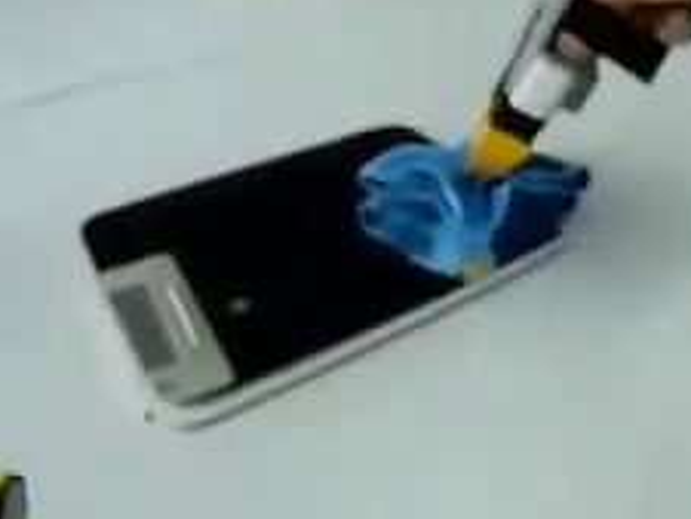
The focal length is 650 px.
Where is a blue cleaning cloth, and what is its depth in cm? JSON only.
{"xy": [459, 225], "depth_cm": 33.2}
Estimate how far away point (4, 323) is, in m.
0.28
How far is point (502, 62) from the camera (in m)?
0.58
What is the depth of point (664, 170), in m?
0.42
